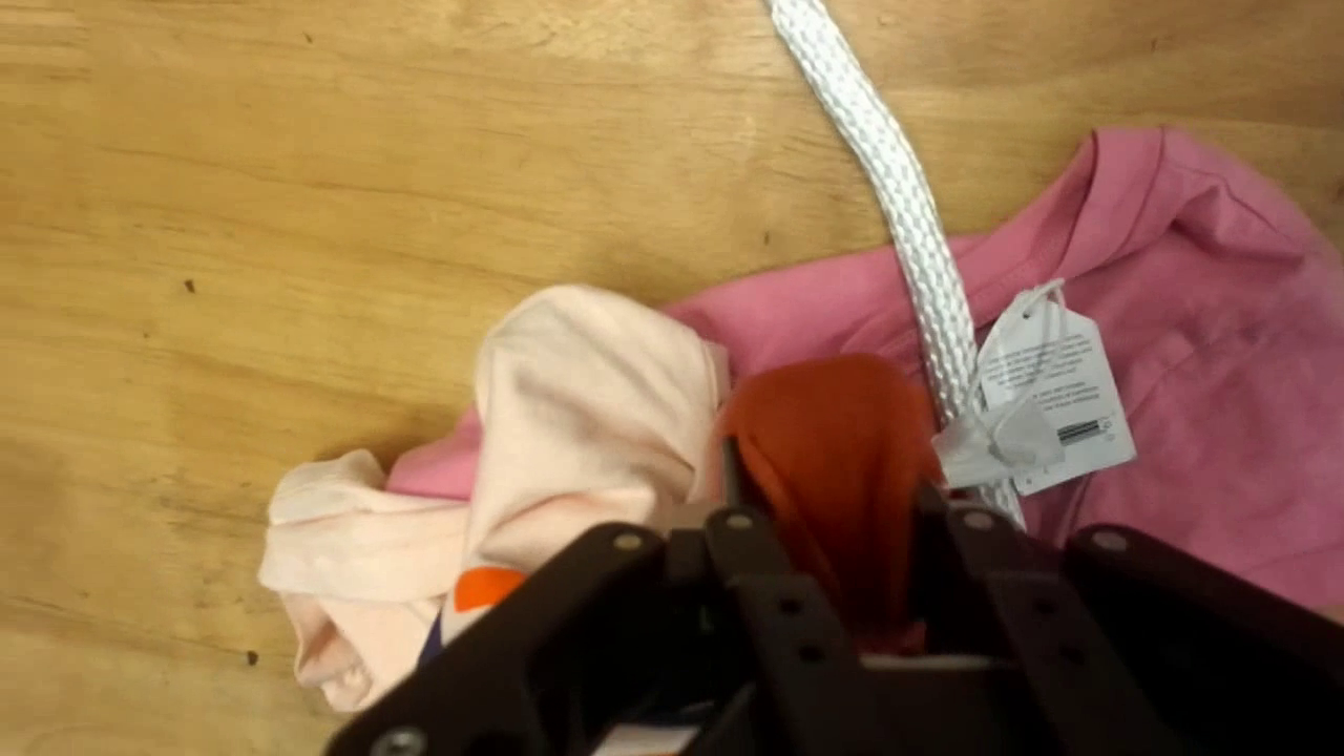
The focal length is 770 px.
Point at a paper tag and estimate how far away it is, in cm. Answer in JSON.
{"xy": [1075, 395], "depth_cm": 20.4}
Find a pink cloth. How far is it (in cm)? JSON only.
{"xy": [1197, 264], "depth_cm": 19.6}
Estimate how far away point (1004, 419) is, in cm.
20.5
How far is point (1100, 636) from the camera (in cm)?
9.2
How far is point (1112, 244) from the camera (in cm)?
19.4
